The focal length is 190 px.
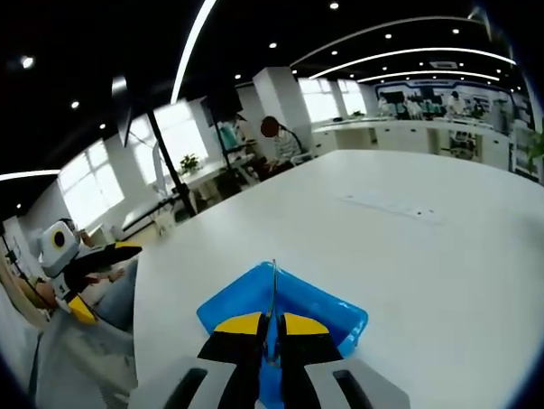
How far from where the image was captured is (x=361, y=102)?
5.754m

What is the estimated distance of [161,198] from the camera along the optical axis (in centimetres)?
73.4

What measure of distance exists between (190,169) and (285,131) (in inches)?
65.31

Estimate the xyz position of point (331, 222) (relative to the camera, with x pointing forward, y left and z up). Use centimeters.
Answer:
(39.8, -12.9, -3.8)

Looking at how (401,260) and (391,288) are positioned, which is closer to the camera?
(391,288)

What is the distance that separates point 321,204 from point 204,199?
2658 millimetres

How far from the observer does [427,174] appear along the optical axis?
1.522 feet

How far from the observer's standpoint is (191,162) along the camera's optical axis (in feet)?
9.267

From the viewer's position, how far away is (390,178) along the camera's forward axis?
51.7cm

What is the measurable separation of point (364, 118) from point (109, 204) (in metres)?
6.526

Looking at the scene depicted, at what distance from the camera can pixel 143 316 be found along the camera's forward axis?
26.6 centimetres

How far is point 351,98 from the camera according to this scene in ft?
18.241

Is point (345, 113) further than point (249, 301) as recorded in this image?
Yes

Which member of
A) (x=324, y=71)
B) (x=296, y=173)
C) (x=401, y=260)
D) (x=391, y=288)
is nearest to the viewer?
(x=391, y=288)

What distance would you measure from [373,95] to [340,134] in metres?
5.356

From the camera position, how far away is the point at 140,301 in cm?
31.3

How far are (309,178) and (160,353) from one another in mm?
701

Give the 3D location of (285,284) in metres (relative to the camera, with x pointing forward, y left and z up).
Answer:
(0.228, -0.018, -0.102)

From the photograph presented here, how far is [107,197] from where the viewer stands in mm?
3005

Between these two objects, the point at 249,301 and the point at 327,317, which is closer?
the point at 327,317

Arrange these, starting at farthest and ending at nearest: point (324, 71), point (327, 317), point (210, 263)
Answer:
point (324, 71) → point (210, 263) → point (327, 317)

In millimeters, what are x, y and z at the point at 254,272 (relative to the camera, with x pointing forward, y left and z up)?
(248, 24, -92)

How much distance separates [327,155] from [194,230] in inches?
31.61
